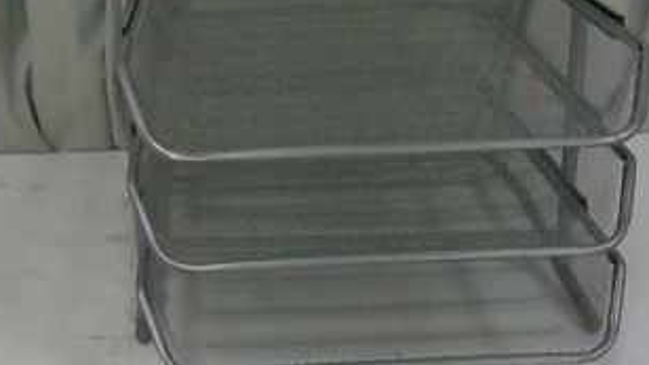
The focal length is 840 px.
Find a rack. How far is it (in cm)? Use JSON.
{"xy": [382, 45], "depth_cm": 70.4}
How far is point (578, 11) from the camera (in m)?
0.482
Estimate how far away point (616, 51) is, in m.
0.449
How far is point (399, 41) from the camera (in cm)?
70.3
